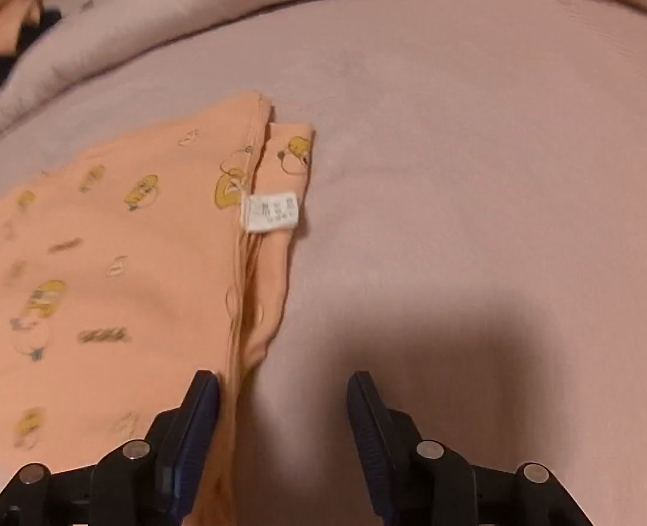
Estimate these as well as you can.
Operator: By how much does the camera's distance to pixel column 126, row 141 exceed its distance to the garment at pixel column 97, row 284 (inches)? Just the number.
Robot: 2.9
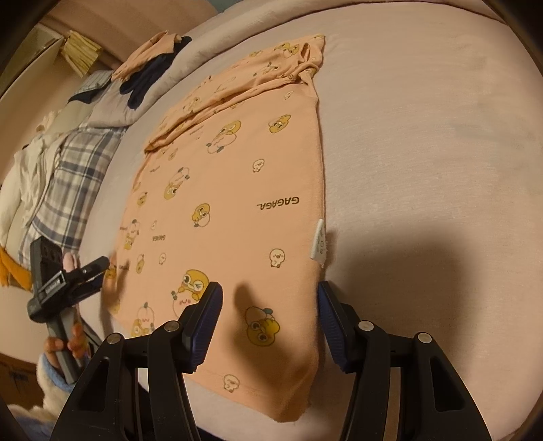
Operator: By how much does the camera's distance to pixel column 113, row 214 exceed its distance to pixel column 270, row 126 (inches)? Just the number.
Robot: 8.0
